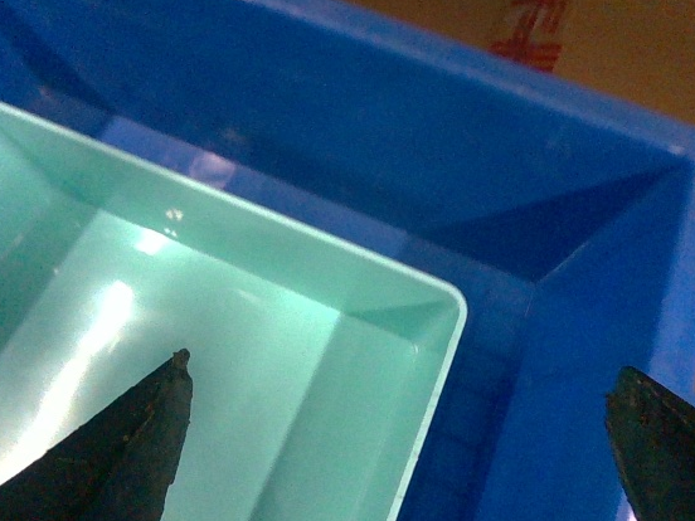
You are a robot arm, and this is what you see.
Could you check which is nearer to the camera, the surface at (458,253) or the surface at (495,105)? -> the surface at (495,105)
Tell me the distance between the camera and the surface at (542,43). (in mm) -> 453 millimetres
Which one's nearer, the surface at (163,111) or the surface at (421,316)? -> the surface at (421,316)
Depth estimate for the surface at (680,86), please. (in mm) -> 438 millimetres
Check whether the distance from the camera to the surface at (413,315) exceeds 200 millimetres. -> yes
Measure the straight-line distance from the surface at (680,86) to the surface at (542,43). (in mm) -> 125 millimetres
